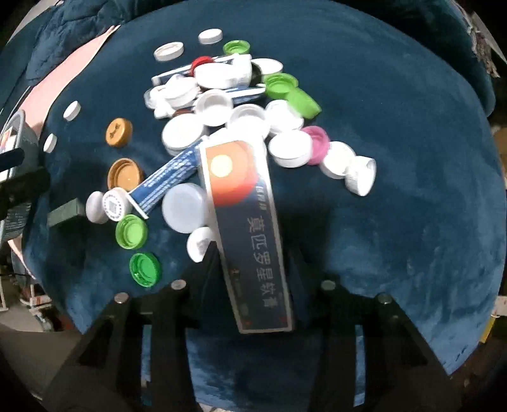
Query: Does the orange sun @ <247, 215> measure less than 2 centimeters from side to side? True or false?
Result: False.
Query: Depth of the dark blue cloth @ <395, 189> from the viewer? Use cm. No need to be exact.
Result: The dark blue cloth @ <395, 189> sits about 14 centimeters away.
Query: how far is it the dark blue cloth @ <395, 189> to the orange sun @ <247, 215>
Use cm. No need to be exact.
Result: That's roughly 14 centimeters.
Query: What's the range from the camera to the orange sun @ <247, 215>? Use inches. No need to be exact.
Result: About 4 inches from the camera.
